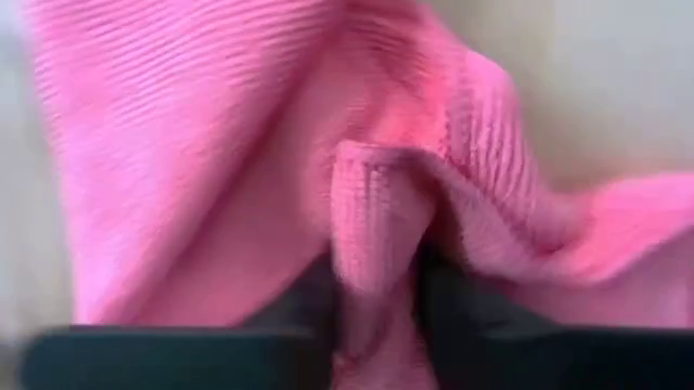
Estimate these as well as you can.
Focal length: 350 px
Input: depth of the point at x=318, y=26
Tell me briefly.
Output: The depth of the point at x=318, y=26 is 3.5 inches.
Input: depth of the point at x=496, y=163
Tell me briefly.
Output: The depth of the point at x=496, y=163 is 3.4 inches.
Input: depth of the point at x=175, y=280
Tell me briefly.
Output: The depth of the point at x=175, y=280 is 4.2 inches.
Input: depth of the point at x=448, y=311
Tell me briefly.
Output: The depth of the point at x=448, y=311 is 2.9 inches.
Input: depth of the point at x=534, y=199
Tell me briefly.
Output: The depth of the point at x=534, y=199 is 3.5 inches.
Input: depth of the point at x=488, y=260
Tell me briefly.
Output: The depth of the point at x=488, y=260 is 3.5 inches.
